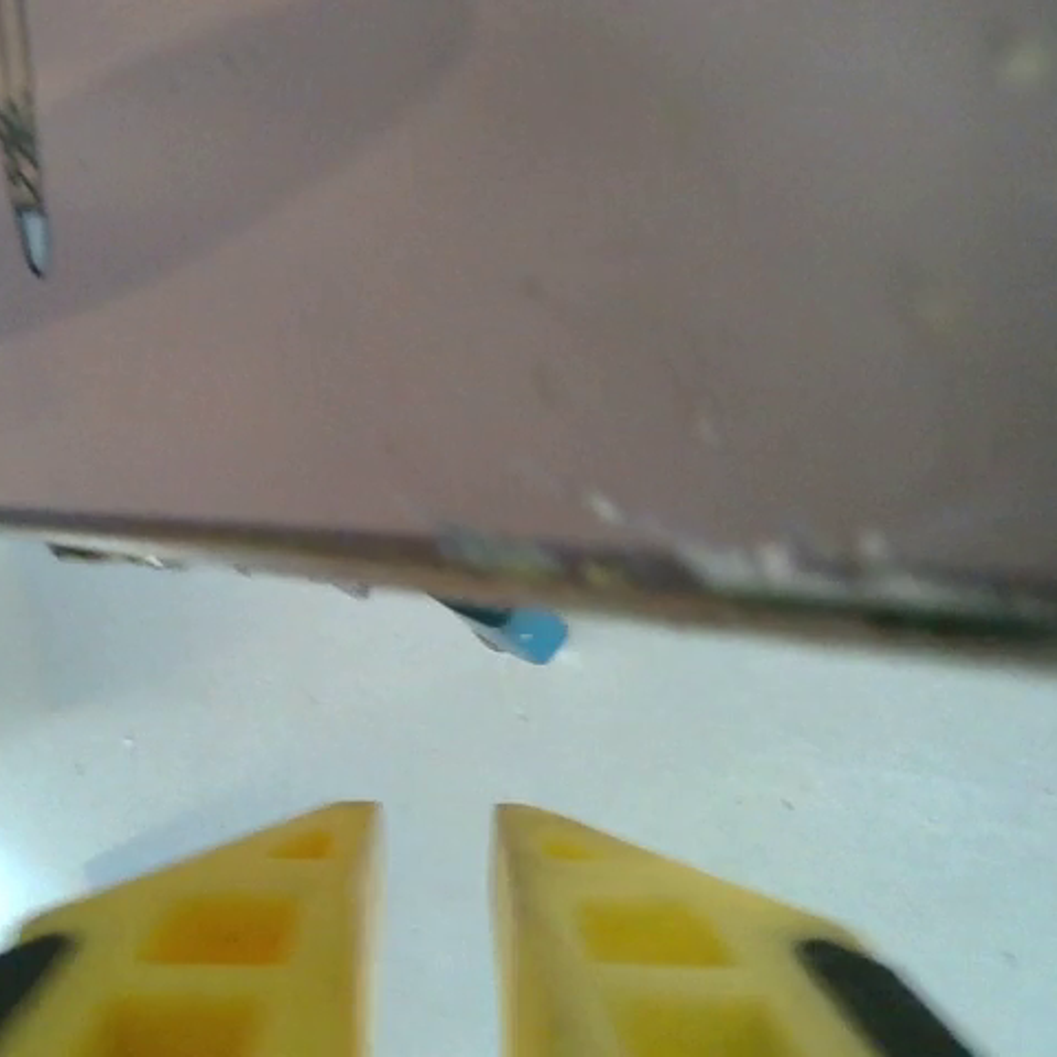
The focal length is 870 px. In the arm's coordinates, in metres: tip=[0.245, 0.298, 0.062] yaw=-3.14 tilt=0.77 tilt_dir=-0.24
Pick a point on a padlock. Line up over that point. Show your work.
Padlock: at (527, 637)
Spot straight below the gripper: (670, 682)
Offset right in the picture ≈ -0.023 m
Offset up in the picture ≈ 0.002 m
Picture right, in the arm's axes = (cos(yaw), sin(yaw)) = (cos(-3.14), sin(-3.14)) = (-1.000, -0.002)
Picture up, in the arm's axes = (-sin(yaw), cos(yaw)) = (0.002, -1.000)
Move = offset right × picture right + offset up × picture up = -0.023 × (-1.000, -0.002) + 0.002 × (0.002, -1.000) = (0.023, -0.002) m
Goal = tip + move = (0.245, 0.298) + (0.023, -0.002) = (0.268, 0.296) m
Distance to move = √(0.023² + (-0.002)²) = 0.023 m
Lined up to begin with (within 0.02 m)? 0.023 ≥ 0.02, so no
